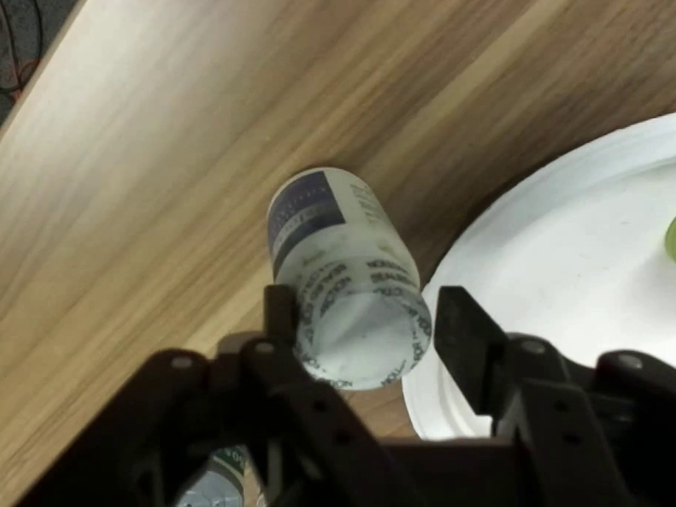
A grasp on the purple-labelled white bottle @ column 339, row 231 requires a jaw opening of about 36 mm.
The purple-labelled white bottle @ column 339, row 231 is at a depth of 166 mm.
